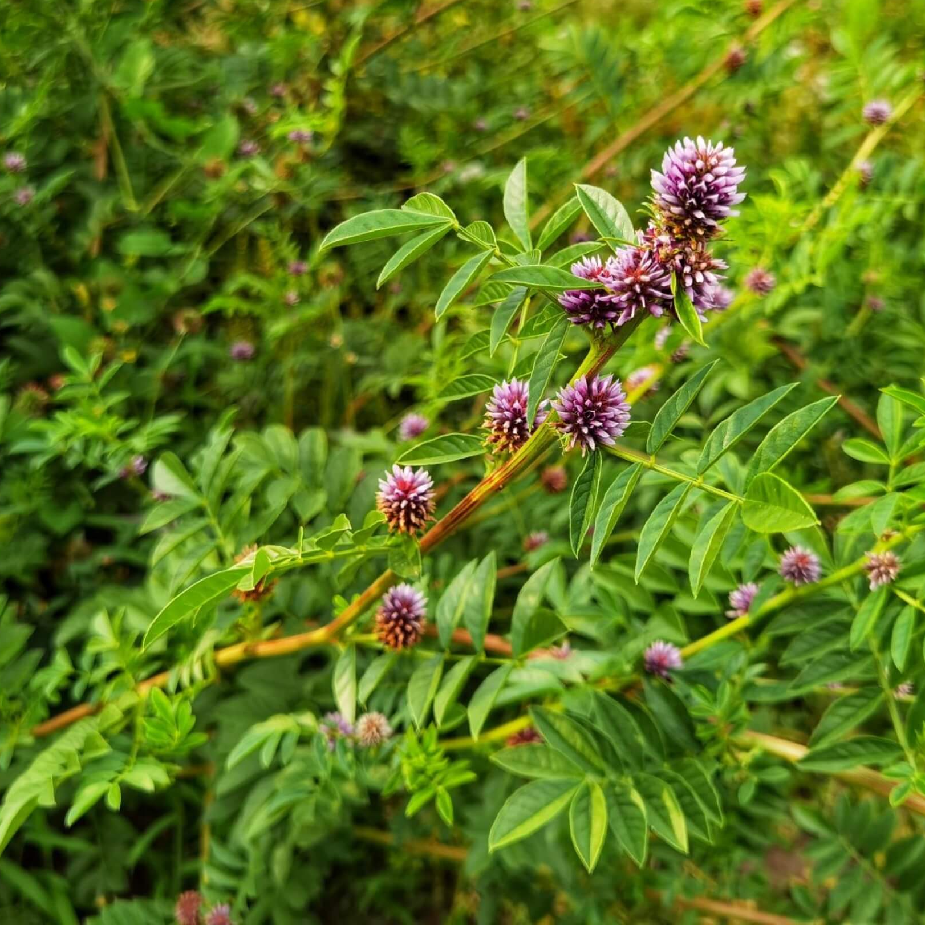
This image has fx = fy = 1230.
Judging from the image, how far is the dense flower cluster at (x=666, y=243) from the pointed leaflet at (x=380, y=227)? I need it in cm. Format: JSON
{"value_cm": 7.2}

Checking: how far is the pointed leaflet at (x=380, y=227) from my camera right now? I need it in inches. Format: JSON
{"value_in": 12.3}

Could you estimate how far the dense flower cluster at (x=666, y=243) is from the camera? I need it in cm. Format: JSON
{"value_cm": 30.2}

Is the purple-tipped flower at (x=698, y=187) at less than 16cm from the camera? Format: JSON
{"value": false}

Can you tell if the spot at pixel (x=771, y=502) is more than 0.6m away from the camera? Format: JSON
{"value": false}

